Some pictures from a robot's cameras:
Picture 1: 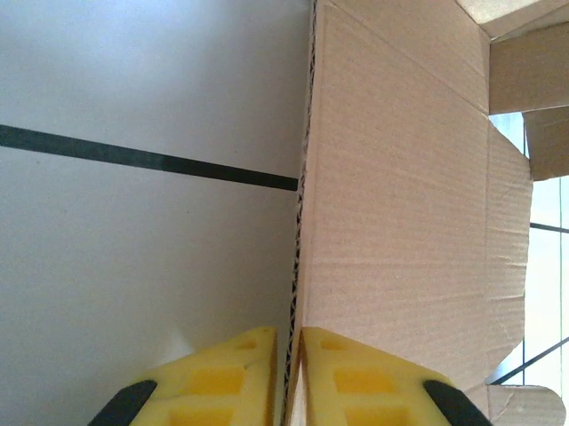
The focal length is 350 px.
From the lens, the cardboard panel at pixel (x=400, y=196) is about 5.5 inches away.
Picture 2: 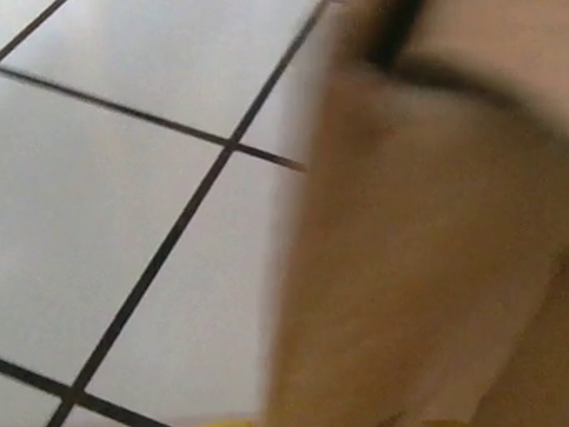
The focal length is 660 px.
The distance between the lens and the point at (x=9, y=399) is 6.9 inches.
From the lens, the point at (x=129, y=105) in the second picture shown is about 9.6 inches away.
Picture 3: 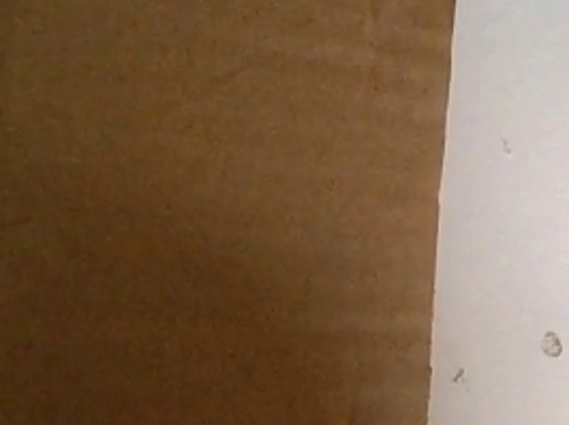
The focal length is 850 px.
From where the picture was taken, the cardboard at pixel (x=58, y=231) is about 3.1 inches away.
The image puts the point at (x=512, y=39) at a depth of 4.5 inches.
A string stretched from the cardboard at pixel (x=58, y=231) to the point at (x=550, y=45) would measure 2.9 inches.
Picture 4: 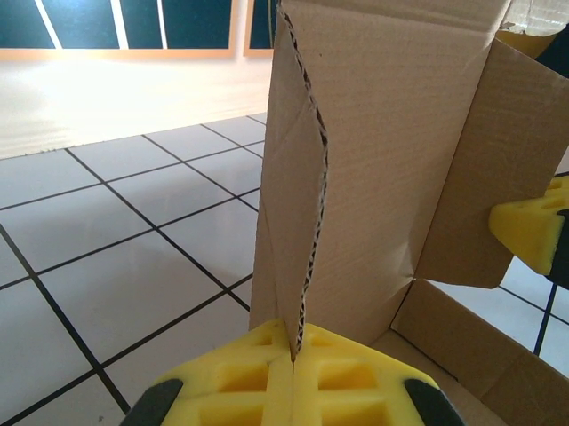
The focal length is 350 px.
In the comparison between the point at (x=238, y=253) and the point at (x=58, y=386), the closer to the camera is the point at (x=58, y=386).
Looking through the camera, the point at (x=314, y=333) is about 3.3 inches away.
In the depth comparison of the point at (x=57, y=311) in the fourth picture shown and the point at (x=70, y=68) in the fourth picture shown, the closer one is the point at (x=57, y=311) in the fourth picture shown.
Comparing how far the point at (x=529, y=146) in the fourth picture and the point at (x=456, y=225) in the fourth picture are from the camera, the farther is the point at (x=456, y=225) in the fourth picture.
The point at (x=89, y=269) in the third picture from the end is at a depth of 7.9 inches.
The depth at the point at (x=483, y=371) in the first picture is 7.7 inches.
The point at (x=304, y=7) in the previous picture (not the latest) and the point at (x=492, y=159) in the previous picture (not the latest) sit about 1.3 inches from each other.
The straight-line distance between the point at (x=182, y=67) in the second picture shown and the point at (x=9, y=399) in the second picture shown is 5.4 inches.
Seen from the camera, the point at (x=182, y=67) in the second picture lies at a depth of 10.2 inches.
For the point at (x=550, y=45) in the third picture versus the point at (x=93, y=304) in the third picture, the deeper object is the point at (x=550, y=45) in the third picture.
